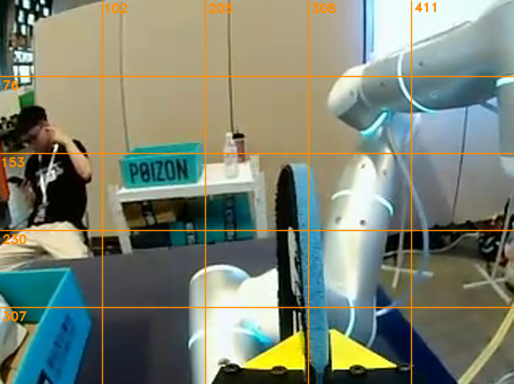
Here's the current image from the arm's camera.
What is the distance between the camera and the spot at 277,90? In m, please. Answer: 2.01 m from the camera.
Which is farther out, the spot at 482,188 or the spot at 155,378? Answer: The spot at 482,188 is further away.
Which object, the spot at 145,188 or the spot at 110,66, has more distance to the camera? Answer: I'd go with the spot at 110,66.
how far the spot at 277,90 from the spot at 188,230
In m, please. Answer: 0.98 m or so.
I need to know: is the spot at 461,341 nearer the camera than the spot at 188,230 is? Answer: Yes.
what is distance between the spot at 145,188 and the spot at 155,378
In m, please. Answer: About 1.25 m.
